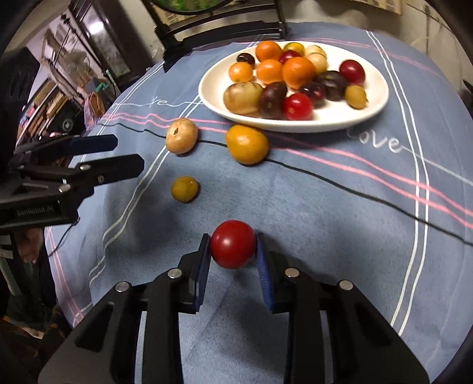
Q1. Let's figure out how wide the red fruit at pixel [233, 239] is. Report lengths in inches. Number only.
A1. 1.1

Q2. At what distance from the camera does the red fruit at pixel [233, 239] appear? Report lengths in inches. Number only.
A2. 4.1

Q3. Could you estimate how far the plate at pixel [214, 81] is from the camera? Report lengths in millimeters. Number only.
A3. 234

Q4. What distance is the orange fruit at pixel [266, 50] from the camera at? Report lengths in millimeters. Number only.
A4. 218

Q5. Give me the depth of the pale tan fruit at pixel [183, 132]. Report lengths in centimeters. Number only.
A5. 19.8

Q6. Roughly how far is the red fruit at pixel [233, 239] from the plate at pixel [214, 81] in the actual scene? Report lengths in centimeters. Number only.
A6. 23.5

